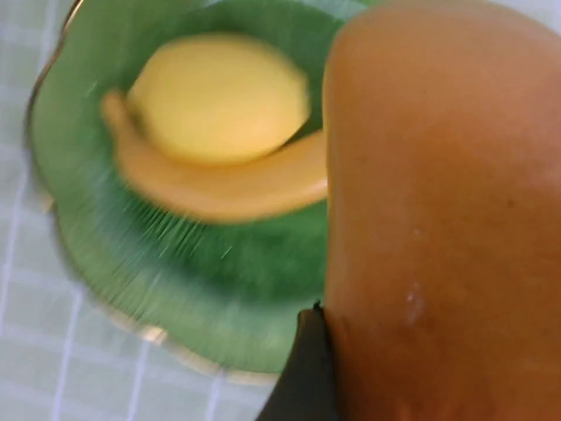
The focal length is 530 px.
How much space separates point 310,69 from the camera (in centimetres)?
29.4

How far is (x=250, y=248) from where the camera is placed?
12.45 inches

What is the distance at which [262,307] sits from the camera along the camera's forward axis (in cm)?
30.8

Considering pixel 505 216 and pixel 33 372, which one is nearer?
pixel 505 216

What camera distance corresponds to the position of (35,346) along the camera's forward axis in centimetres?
34.2

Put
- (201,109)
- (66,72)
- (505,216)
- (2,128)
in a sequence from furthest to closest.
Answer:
(2,128), (66,72), (201,109), (505,216)

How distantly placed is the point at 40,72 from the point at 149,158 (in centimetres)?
12.4

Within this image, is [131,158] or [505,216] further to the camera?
[131,158]

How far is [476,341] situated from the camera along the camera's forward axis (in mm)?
99

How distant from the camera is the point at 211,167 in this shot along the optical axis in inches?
10.34

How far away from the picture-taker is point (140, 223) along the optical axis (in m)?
0.321

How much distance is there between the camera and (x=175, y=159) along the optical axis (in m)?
0.267

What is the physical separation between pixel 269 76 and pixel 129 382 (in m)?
0.212

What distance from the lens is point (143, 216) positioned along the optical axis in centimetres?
32.2

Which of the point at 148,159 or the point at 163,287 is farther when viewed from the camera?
the point at 163,287

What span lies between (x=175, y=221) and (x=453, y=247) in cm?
23.2

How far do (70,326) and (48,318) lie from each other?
1.6 cm

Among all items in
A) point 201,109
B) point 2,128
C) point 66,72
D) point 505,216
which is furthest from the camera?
point 2,128

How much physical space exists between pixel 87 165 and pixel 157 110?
81mm

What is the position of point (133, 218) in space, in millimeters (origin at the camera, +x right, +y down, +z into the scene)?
(-89, 5, 321)

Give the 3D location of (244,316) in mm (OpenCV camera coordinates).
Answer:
(-21, 62, 306)

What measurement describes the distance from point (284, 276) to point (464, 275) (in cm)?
20.9

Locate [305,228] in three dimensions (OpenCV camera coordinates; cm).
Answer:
(1.5, 1.1, 31.3)
